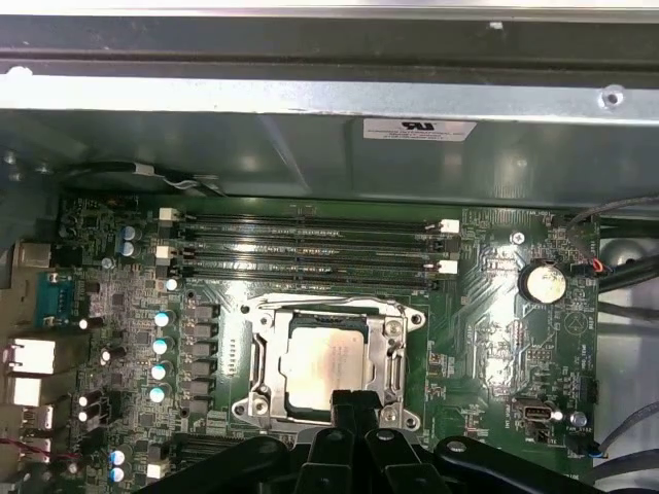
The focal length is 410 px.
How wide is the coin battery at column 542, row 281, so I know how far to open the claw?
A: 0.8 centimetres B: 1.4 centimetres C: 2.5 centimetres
C
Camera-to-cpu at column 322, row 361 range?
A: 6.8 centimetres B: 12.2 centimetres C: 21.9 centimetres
C
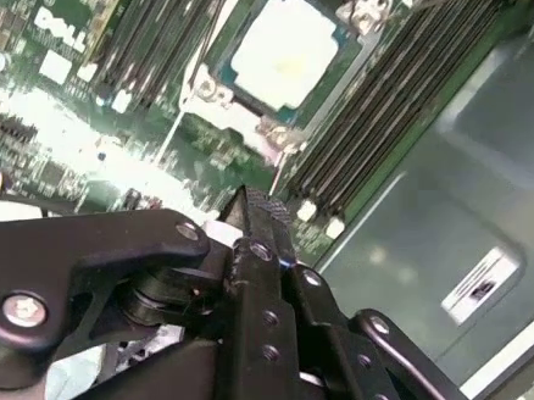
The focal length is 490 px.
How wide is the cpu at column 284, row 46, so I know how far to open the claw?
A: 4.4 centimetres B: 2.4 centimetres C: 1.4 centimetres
A
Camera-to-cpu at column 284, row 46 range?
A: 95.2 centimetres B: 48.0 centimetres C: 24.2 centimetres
C
